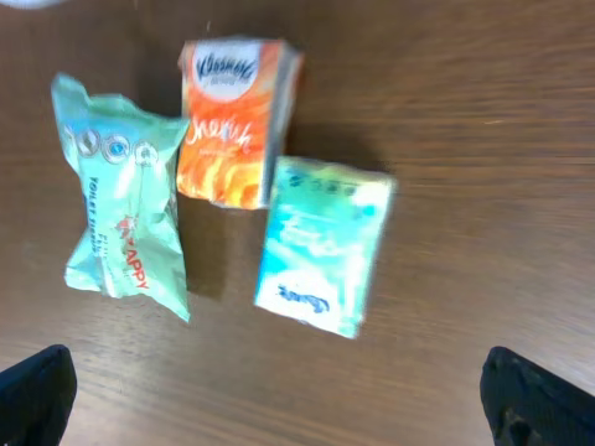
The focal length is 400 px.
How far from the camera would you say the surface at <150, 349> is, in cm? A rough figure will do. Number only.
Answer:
27
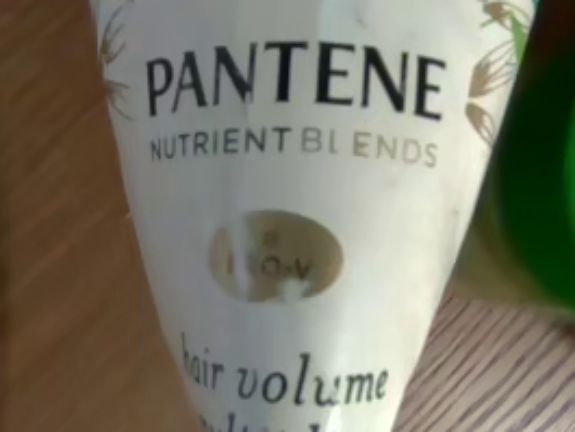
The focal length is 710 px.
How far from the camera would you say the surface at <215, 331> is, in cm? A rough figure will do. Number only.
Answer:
6
